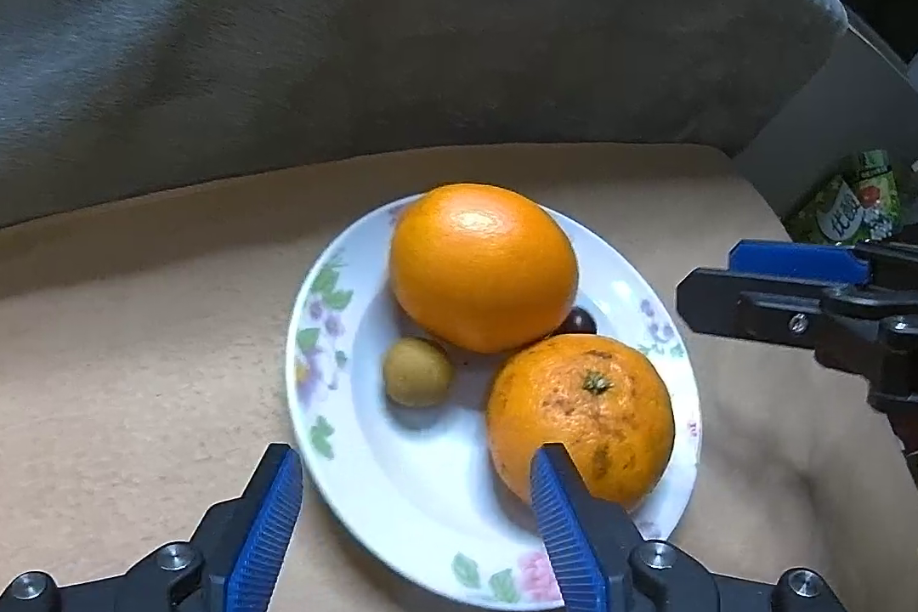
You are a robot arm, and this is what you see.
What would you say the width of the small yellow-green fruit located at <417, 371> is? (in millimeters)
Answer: 26
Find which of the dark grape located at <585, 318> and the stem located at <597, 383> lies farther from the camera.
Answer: dark grape
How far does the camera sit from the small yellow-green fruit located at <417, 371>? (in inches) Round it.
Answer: 7
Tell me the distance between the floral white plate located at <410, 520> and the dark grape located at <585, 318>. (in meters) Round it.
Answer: 0.10
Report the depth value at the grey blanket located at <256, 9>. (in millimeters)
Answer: 143
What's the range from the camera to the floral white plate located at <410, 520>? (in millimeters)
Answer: 163
